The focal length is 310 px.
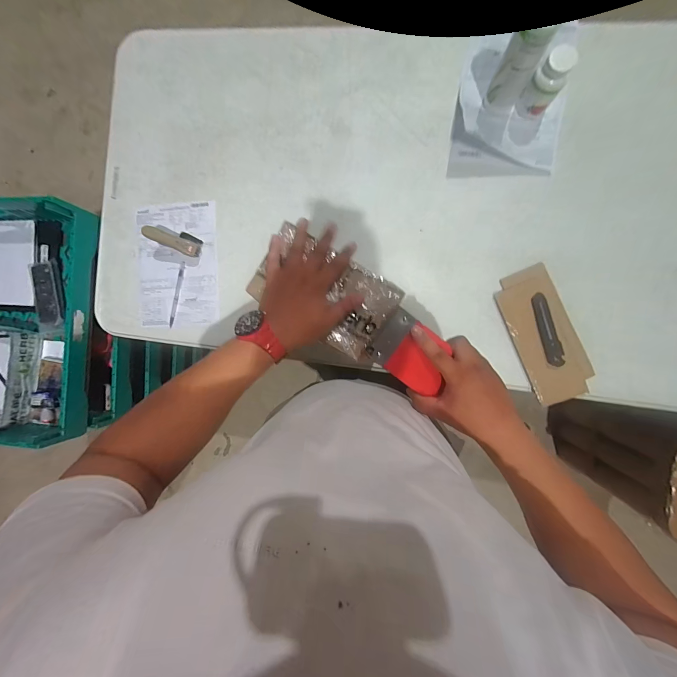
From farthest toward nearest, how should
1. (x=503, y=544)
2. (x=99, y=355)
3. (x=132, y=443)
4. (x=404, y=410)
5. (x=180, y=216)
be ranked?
(x=99, y=355)
(x=180, y=216)
(x=404, y=410)
(x=132, y=443)
(x=503, y=544)

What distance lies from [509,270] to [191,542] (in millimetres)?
699

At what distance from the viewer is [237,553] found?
16.9 cm

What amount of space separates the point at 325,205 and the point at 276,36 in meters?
0.405

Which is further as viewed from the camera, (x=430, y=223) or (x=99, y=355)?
(x=99, y=355)

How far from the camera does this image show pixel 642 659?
18.0cm

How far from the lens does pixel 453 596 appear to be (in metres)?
0.169

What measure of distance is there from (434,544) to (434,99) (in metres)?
0.819

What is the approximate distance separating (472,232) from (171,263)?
0.699 metres

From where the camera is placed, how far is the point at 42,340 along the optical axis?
2.539ft

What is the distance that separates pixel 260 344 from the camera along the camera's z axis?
368 mm

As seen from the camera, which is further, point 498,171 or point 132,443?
point 498,171

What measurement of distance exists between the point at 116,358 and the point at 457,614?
38.53 inches

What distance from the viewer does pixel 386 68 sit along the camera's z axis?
0.681m

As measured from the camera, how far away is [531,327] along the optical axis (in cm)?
62.1

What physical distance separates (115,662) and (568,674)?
0.210 meters

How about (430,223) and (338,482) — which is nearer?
(338,482)

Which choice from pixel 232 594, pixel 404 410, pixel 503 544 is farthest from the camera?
pixel 404 410

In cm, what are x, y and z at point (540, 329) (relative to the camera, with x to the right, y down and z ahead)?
(40.9, -1.9, 62.1)

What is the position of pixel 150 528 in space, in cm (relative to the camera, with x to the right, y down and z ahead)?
(-11.4, 11.5, 18.5)

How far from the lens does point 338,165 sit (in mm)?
697

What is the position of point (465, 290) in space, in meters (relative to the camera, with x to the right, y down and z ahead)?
(0.271, -0.102, 0.652)

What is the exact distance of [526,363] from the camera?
2.078 feet
